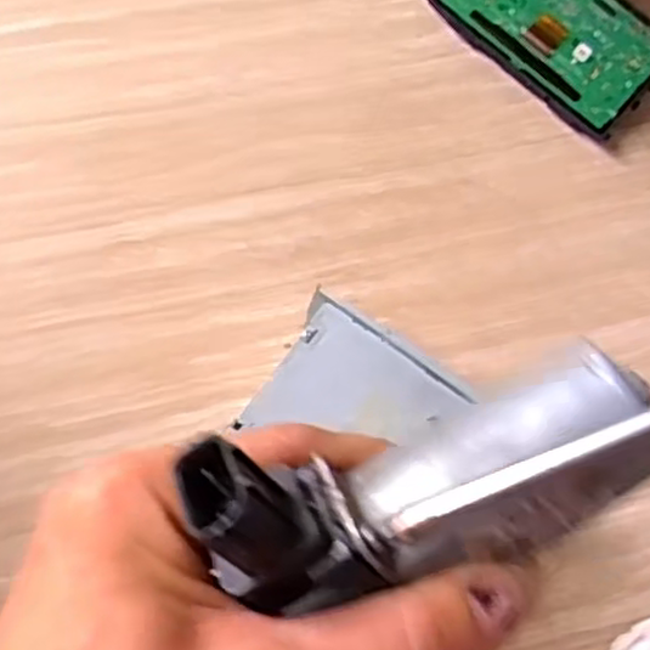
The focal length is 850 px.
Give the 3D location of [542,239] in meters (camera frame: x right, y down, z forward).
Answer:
(0.183, -0.072, 0.725)

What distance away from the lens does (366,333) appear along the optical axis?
0.566m

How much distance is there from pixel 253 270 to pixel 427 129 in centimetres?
19.5

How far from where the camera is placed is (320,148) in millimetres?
717

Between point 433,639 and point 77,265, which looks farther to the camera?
point 77,265

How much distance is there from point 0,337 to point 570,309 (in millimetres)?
456

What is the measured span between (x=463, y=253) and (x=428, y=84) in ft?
0.498

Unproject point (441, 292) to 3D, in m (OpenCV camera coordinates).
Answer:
(0.096, -0.027, 0.703)

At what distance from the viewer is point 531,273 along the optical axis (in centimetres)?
71.7

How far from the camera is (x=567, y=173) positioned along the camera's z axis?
73.2cm

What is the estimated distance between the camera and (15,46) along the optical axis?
0.742 m

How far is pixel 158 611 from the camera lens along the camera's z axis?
0.166 meters

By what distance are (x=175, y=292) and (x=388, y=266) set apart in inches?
6.85

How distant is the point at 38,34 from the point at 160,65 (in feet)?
0.372

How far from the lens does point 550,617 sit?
63.3 centimetres

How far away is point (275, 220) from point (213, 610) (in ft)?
1.790

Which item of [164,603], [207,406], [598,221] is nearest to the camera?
[164,603]

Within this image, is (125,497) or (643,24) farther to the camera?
(643,24)

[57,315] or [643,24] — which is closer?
[57,315]

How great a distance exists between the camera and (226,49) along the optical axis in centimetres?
74.4

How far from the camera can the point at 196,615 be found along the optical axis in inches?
6.62

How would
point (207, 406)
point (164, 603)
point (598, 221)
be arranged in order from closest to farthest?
point (164, 603)
point (207, 406)
point (598, 221)

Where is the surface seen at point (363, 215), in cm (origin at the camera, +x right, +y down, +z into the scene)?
(3.2, -9.0, 70.5)
